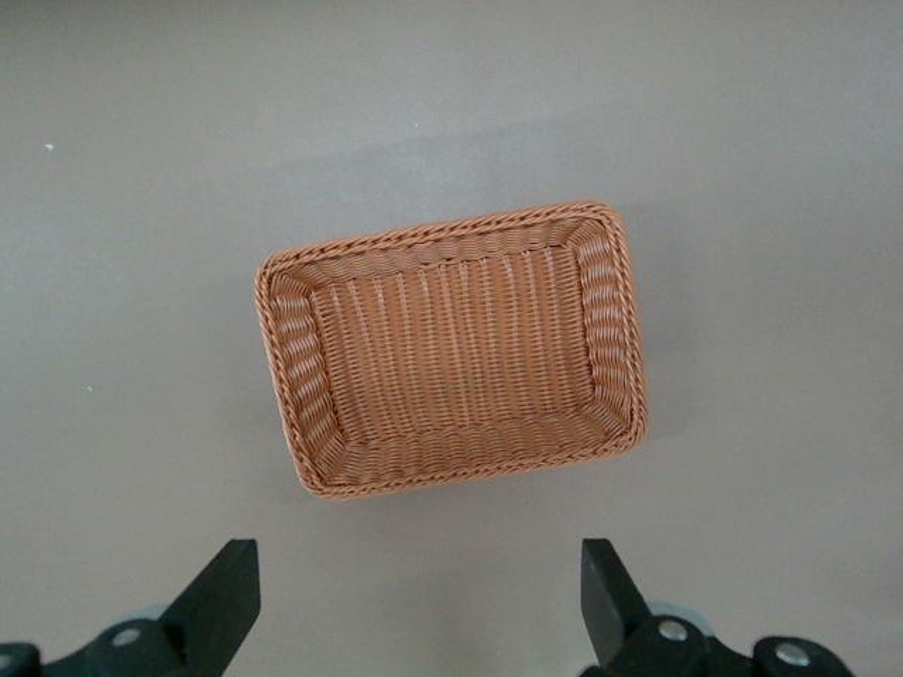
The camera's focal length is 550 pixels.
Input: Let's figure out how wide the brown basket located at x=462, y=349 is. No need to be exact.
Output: 241 mm
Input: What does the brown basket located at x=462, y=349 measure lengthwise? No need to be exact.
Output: 339 mm
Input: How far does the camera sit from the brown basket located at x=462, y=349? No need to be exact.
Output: 564 mm
